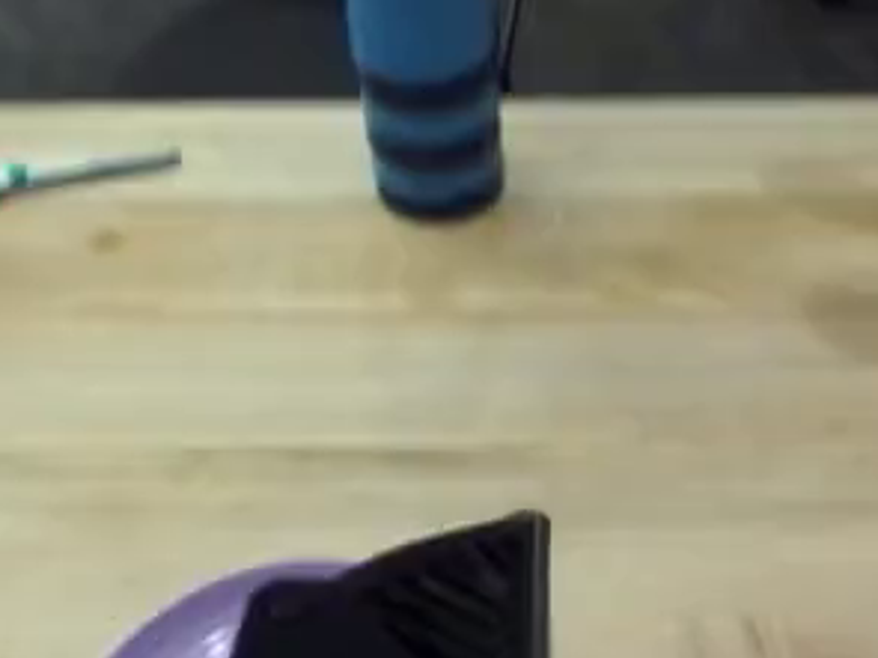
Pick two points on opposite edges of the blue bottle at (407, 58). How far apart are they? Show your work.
True size ~ 7.4 cm
Opposite edges: (355, 64), (494, 50)
Size in pixels = sqrt((494 - 355)**2 + (64 - 50)**2) = 140 px
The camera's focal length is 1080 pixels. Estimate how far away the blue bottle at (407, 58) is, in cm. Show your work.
Distance from the camera = focal length * true size / size in pixels = 1080 * 7.4 / 140 = 57.1 cm
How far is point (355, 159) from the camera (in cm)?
67.3
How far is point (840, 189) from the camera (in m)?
0.646
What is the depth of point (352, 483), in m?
0.518
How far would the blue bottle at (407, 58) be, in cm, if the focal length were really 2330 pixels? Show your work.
Distance from the camera = focal length * true size / size in pixels = 2330 * 7.4 / 140 = 123.2 cm
